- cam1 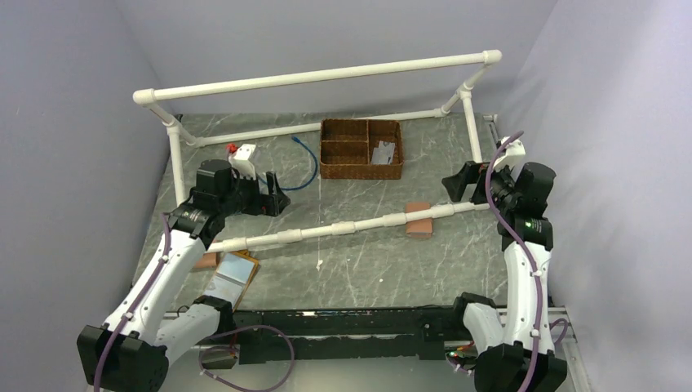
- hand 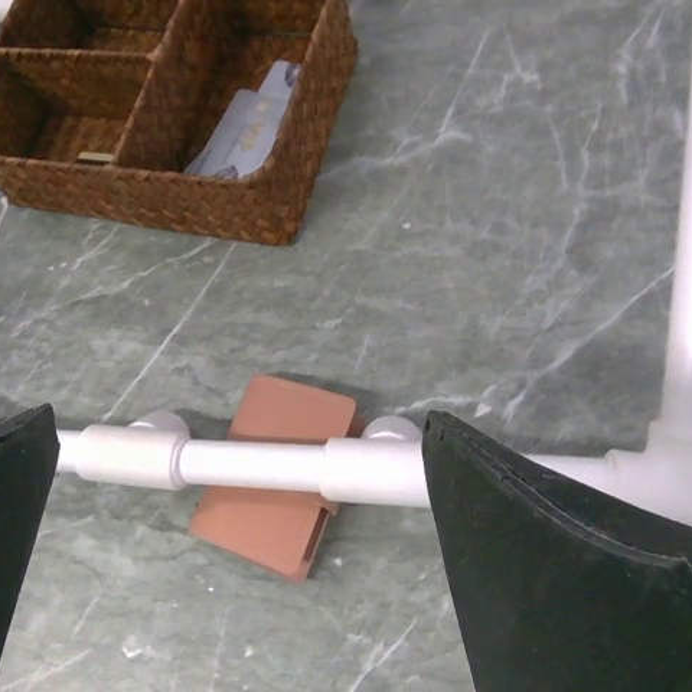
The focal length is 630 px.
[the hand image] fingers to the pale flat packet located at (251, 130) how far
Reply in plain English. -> It's 373 millimetres.
